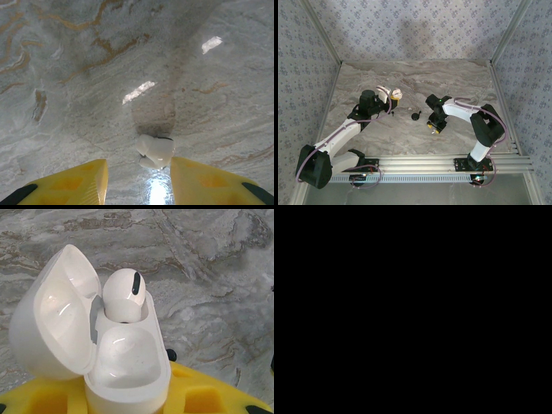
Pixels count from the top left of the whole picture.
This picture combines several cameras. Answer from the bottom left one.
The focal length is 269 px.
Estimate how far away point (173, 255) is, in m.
0.41
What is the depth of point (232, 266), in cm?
42.3
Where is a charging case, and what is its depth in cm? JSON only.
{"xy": [128, 369], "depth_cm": 6.3}
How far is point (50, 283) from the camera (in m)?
0.06
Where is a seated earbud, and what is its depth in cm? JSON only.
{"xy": [123, 294], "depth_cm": 7.5}
